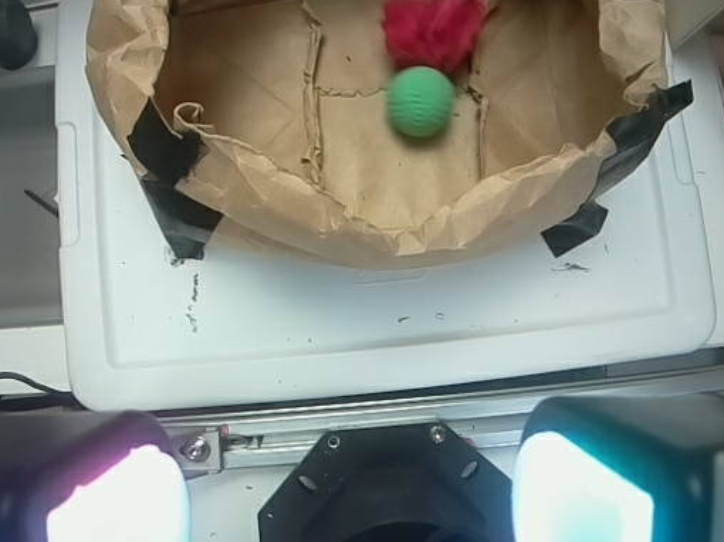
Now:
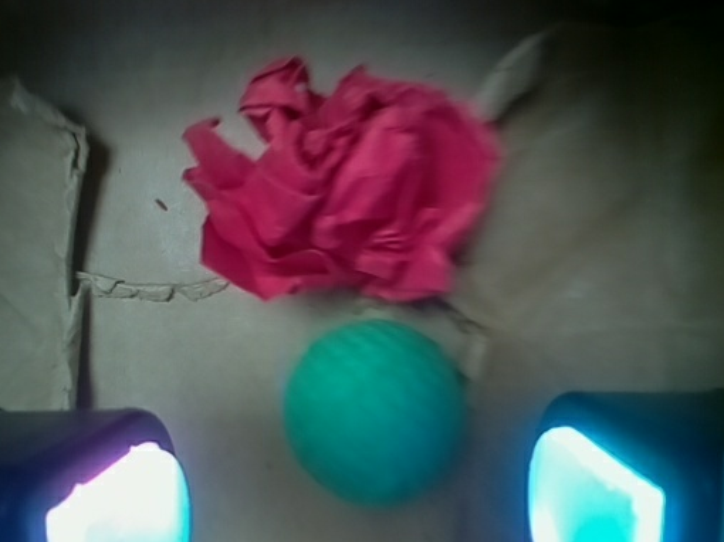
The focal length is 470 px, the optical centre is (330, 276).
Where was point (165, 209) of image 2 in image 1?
[350, 60]
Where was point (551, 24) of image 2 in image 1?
out of view
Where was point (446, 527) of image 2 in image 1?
[476, 180]
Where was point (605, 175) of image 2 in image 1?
[527, 43]
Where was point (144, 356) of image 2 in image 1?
[343, 119]
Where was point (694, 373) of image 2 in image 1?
[569, 115]
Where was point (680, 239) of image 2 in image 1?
[558, 65]
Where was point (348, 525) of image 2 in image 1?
[435, 183]
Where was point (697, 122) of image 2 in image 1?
[561, 23]
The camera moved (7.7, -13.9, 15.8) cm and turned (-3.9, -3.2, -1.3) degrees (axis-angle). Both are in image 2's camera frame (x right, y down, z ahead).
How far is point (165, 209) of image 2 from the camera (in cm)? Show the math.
Same point in image 1: (350, 60)
Lens distortion: small
With the camera's turn undone = (350, 60) rotated by (3.9, 3.2, 1.3) degrees = (383, 20)
Parallax in x = 383 − 165 = 218 px
Pixels from centre = 383 − 330 = 53 px
Depth = (focal length × move right − pixels from centre × move ahead) ÷ parallax = (470 × 7.7 − 53 × 15.8) ÷ 218 = (3619 − 837.4) ÷ 218 = 2781.6 ÷ 218 = 12.8 cm
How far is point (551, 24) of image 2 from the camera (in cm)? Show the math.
Same point in image 1: out of view, so can't triangulate
Estimated depth ≈ 11.2 cm
